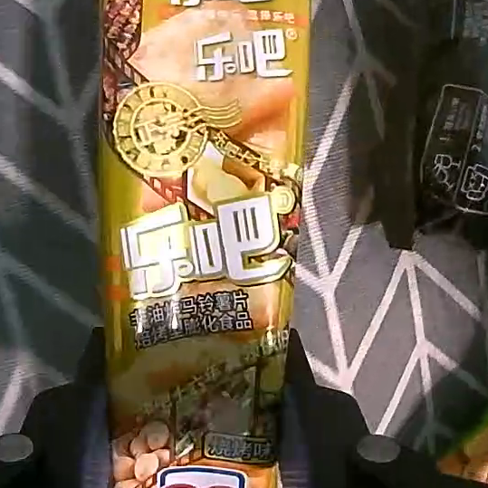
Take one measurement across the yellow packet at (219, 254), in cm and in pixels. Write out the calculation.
Physical span: about 3.1 cm
Edge pixels: (102, 253), (293, 256)
Span in the image = sqrt((293 - 102)^2 + (256 - 253)^2) = 191 px
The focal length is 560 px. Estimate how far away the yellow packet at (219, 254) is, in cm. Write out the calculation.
Distance = focal length * physical span / span in the image = 560 * 3.1 / 191 = 9.1 cm
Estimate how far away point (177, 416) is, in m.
0.087
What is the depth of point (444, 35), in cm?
12.6
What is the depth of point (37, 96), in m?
0.123
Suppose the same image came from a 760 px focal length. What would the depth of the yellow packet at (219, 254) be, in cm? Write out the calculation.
Distance = focal length * physical span / span in the image = 760 * 3.1 / 191 = 12.3 cm
